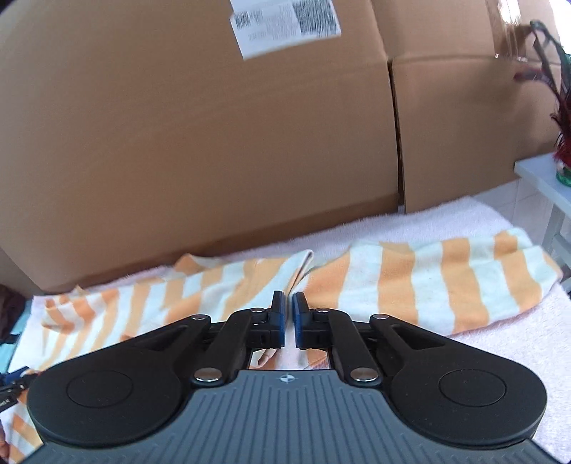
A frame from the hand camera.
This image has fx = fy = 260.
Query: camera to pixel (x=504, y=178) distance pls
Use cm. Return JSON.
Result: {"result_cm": 24.4}
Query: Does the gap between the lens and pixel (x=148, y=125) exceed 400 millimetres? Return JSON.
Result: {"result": false}
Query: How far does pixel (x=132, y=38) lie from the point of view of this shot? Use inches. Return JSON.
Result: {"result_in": 5.9}
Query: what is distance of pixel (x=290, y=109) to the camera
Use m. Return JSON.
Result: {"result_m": 0.200}
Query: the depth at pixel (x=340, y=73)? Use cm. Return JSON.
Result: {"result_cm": 18.1}
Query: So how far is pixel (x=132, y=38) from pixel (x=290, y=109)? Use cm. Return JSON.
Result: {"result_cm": 15.7}
